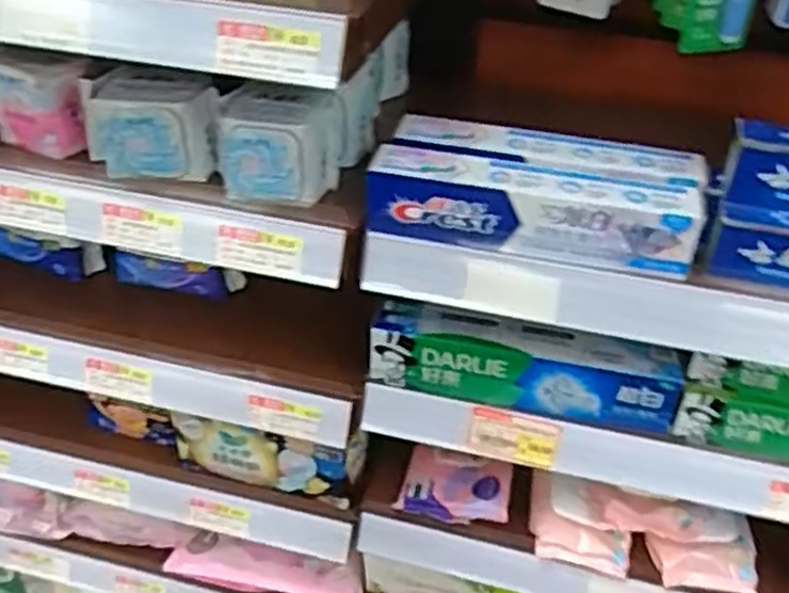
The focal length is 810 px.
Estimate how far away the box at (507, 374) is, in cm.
63.5
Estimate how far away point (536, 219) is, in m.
0.52
